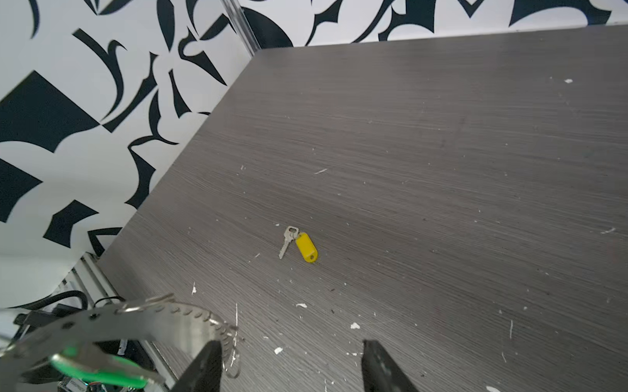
- Taking 100 mm as the threshold, is pixel (557, 357) beyond it from the camera? Write 1 for yes and 0 for no.
= 1
- Can you estimate how far pixel (557, 357) is from pixel (270, 83) (millimetres)? No need to be exact. Number only.
= 692
- Which sits closer to the camera, pixel (257, 388) or pixel (469, 100), in this frame?
= pixel (257, 388)
- What distance is pixel (270, 83) from the camera at (millimetres)? No need to be exact. Number only.
= 688
- distance camera pixel (391, 323)
In millimetres, please. No need to be exact. Number only.
= 305
